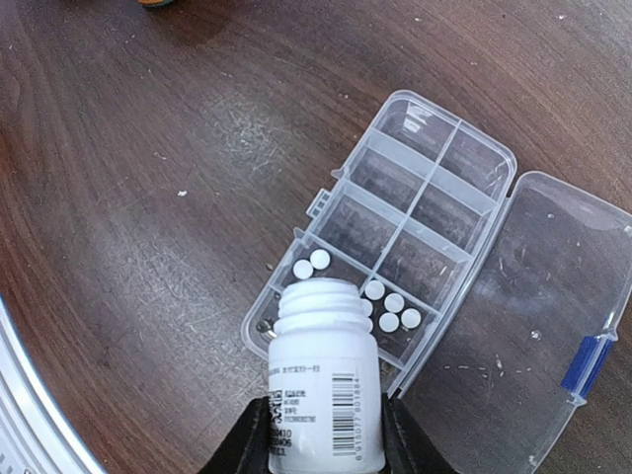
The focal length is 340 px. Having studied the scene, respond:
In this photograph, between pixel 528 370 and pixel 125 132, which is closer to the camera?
pixel 528 370

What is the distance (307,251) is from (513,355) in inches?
4.19

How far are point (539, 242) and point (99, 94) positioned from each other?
10.55 inches

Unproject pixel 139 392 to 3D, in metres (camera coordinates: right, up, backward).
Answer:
(-0.092, -0.080, -0.140)

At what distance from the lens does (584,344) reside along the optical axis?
10.7 centimetres

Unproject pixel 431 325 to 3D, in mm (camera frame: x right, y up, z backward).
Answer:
(43, -35, -122)

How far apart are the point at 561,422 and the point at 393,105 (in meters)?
0.18

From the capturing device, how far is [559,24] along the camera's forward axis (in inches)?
6.09

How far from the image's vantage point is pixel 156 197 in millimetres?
155

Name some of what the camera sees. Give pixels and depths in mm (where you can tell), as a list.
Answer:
- uncapped white bottle (324, 390): 76 mm
- clear organizer box (427, 186)

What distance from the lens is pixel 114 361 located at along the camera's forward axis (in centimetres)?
14.4

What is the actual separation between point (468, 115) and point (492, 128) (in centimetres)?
1.4

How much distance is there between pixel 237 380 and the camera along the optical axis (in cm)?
13.8

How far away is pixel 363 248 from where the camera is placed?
0.14 metres

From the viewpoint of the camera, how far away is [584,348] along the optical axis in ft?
0.34

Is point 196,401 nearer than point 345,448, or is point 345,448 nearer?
point 345,448

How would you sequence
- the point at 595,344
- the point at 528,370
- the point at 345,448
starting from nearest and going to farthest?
1. the point at 345,448
2. the point at 595,344
3. the point at 528,370

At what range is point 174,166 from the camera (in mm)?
157
